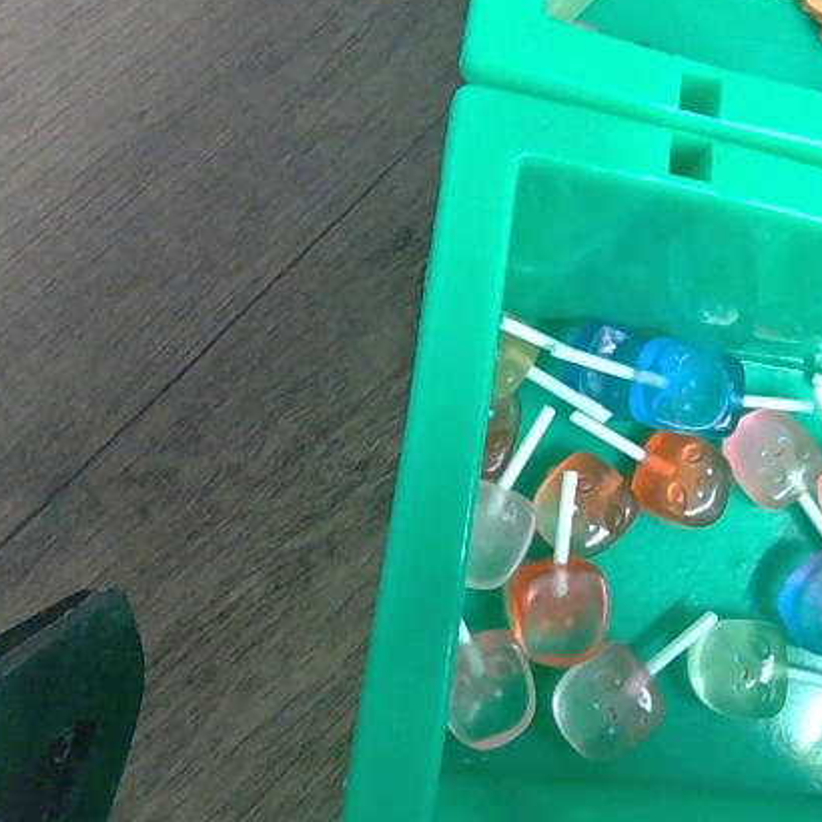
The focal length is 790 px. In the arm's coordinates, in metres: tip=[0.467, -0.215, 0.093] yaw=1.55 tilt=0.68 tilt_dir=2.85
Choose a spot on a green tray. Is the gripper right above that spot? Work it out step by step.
Green tray: pixel (772, 89)
Where the gripper would land: (425, 584)
Error right in the image ≈ 0.042 m
Error up in the image ≈ 0.076 m
Image right, in the arm's axes = (cos(yaw), sin(yaw)) = (cos(1.55), sin(1.55)) = (0.021, 1.000)
Image up, in the arm's axes = (-sin(yaw), cos(yaw)) = (-1.000, 0.021)
Move = error right × image right + error up × image up = 0.042 × (0.021, 1.000) + 0.076 × (-1.000, 0.021) = (-0.075, 0.044) m
Target = tip + move = (0.467, -0.215) + (-0.075, 0.044) = (0.392, -0.171) m
Distance to move = √((-0.075)² + 0.044²) = 0.087 m
Lined up (within 0.02 m)? 0.087 ≥ 0.02, so no
